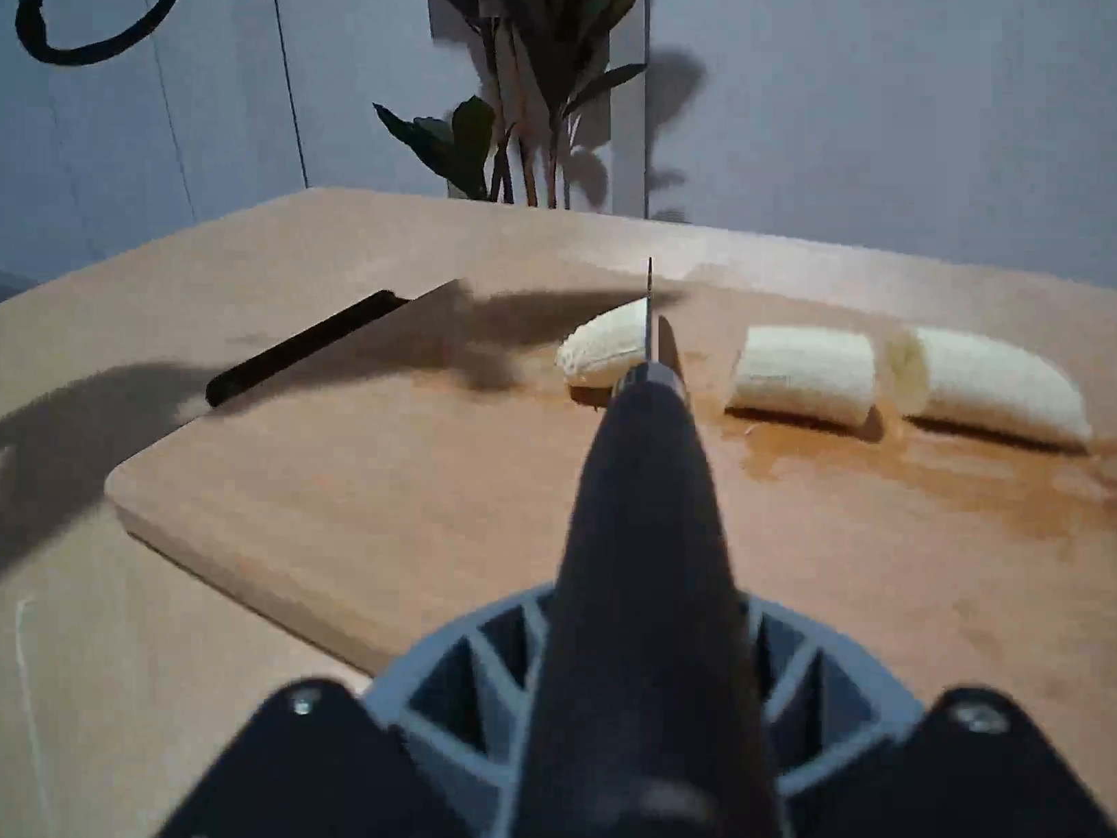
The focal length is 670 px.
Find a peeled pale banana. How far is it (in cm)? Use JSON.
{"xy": [952, 375], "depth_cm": 22.3}
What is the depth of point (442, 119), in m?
1.681
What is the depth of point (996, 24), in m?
1.231
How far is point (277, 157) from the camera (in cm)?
213.7
